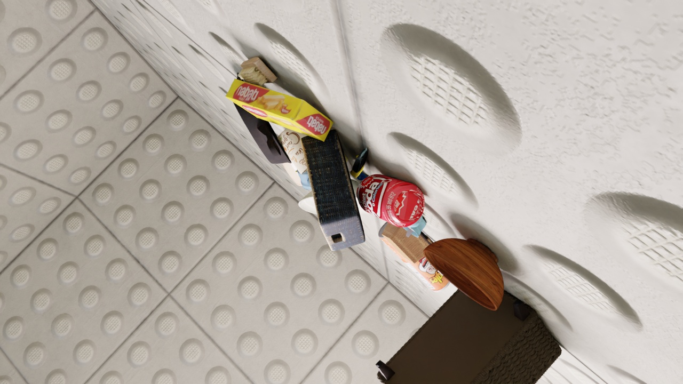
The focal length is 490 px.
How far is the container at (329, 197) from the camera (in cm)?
91.9
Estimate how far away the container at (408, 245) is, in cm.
108.2
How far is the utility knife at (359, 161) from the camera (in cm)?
90.6
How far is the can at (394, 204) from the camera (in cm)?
85.0
